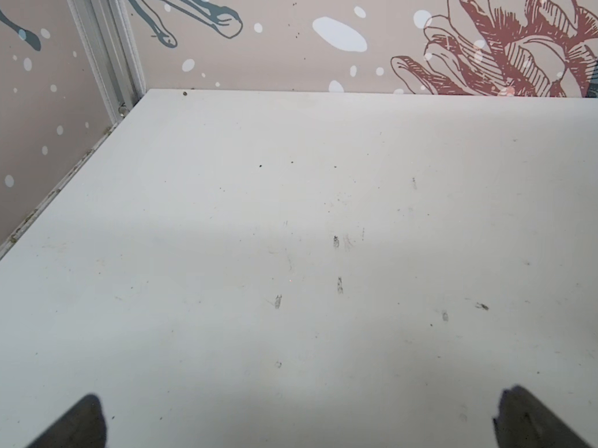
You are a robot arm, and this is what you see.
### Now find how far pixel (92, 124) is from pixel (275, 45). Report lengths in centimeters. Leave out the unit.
23.9

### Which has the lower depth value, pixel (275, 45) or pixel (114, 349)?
pixel (114, 349)

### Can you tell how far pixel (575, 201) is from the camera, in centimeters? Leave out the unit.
29.4

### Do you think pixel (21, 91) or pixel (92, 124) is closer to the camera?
pixel (21, 91)

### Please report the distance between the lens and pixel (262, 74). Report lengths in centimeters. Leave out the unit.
46.8

